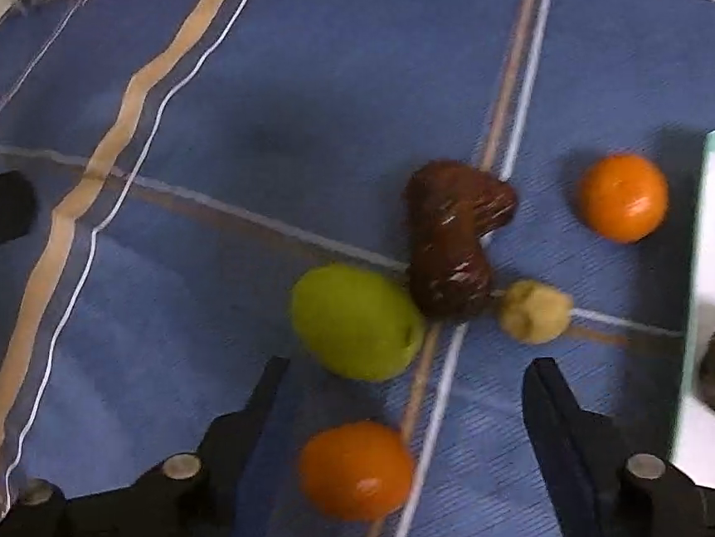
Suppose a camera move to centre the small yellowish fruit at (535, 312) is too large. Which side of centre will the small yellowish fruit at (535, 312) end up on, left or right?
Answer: left
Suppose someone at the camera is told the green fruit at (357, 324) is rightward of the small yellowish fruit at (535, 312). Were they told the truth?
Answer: no
